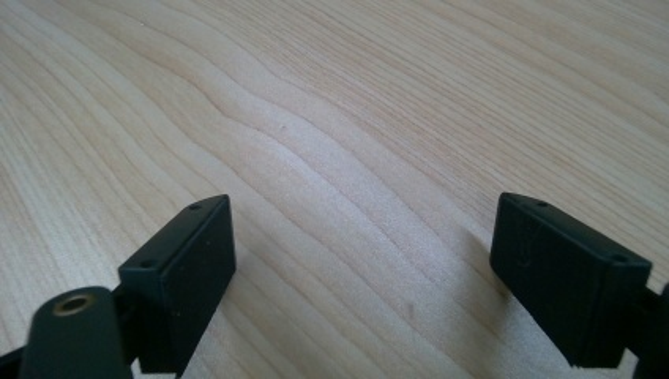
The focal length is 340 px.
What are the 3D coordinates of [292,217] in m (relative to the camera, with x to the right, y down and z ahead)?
(-0.013, 0.009, 0.110)

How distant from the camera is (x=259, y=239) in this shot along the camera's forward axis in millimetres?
107

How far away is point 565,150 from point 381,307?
0.293 feet

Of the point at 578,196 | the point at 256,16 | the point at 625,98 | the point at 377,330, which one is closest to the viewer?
the point at 377,330

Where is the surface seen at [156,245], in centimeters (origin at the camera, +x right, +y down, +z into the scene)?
(-3.3, 1.0, 6.4)

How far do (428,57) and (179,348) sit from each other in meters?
0.139

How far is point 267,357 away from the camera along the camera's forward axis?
0.091m

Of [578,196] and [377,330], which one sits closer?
[377,330]

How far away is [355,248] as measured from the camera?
0.106 metres

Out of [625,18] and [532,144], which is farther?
[625,18]

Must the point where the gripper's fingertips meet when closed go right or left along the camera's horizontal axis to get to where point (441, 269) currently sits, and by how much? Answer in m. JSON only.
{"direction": "right", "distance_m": 0.023}

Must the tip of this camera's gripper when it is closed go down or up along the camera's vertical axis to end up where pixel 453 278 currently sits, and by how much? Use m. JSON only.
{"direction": "down", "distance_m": 0.020}

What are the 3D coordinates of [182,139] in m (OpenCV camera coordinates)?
(-0.055, -0.018, 0.125)

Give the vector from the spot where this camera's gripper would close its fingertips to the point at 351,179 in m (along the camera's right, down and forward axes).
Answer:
(-0.003, -0.010, 0.005)

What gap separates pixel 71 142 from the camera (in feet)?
0.406

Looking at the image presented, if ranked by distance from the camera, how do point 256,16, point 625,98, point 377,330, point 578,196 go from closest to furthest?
point 377,330, point 578,196, point 625,98, point 256,16

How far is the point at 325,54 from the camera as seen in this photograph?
0.486 feet

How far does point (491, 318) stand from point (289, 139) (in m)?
0.086

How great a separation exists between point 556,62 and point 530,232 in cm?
11.0

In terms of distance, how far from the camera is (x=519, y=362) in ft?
0.296

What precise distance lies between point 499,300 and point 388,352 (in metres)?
0.035

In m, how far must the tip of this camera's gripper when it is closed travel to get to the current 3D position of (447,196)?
0.029

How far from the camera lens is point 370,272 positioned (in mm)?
102

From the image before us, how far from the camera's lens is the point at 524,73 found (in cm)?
14.3

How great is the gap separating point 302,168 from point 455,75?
0.253 feet

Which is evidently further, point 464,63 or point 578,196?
point 464,63

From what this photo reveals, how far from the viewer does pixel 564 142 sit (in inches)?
4.94
